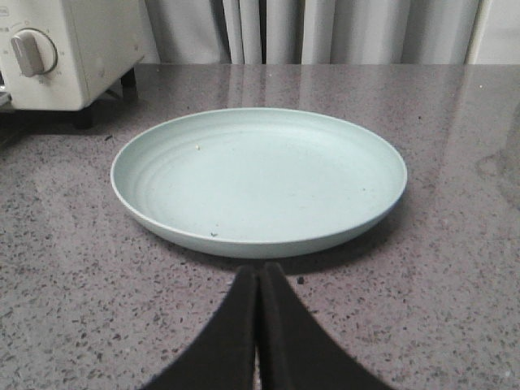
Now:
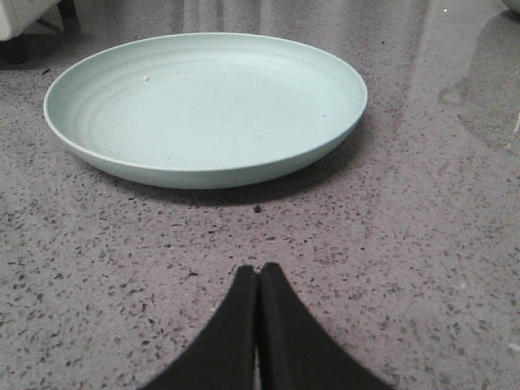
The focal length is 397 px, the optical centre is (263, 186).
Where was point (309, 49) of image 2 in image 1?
[350, 125]
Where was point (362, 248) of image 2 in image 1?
[405, 328]
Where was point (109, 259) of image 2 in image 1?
[162, 323]
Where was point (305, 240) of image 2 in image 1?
[348, 316]
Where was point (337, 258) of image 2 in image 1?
[380, 337]
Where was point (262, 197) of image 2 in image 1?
[305, 268]
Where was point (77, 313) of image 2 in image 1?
[133, 374]
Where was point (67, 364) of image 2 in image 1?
out of view
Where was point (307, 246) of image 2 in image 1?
[350, 322]
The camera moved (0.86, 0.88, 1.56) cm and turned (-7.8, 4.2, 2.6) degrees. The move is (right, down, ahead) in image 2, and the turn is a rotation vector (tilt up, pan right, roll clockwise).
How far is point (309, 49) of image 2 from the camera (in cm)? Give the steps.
Same point in image 1: (350, 125)
Lens distortion: small
With the camera's turn undone = (350, 125) rotated by (7.8, -4.2, -2.6) degrees = (318, 66)
Shift in y = 66 - 49 = 17 px
Pixels from centre = 66 - 186 = -120 px
Depth = (focal length * move down - pixels from centre * move ahead) / shift = (397 * 0.88 - (-120) * 1.56) / 17 = (349.36 - (-187.2)) / 17 = 536.56 / 17 = 31.6 cm
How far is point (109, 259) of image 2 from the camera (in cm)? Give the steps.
Same point in image 1: (162, 323)
Lens distortion: small
With the camera's turn undone = (162, 323) rotated by (7.8, -4.2, -2.6) degrees = (140, 272)
Shift in x = 140 - 109 = 31 px
Pixels from centre = 140 - 263 = -123 px
Depth = (focal length * move right - pixels from centre * move ahead) / shift = (397 * 0.86 - (-123) * 1.56) / 31 = (341.42 - (-191.88)) / 31 = 533.3 / 31 = 17.2 cm
